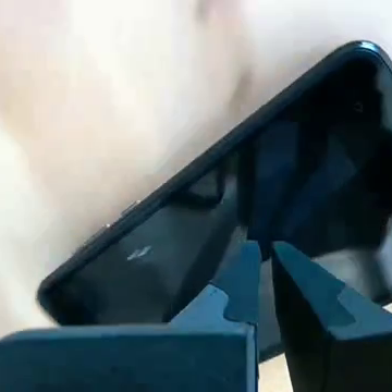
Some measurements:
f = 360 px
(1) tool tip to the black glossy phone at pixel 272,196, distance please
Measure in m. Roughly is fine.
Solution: 0.02 metres
